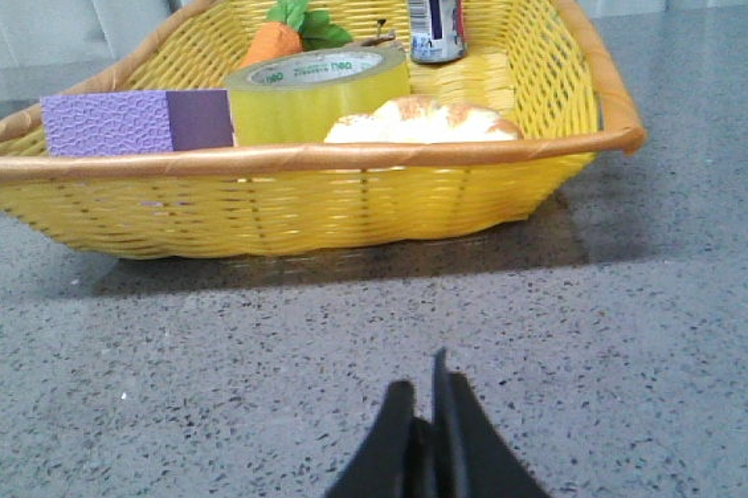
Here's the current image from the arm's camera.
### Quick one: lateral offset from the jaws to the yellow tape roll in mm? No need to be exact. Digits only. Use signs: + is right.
-54

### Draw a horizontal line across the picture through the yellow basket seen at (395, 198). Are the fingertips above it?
no

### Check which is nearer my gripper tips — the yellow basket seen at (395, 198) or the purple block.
yellow basket

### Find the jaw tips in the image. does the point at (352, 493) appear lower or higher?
lower

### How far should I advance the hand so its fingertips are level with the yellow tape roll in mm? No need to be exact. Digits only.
253

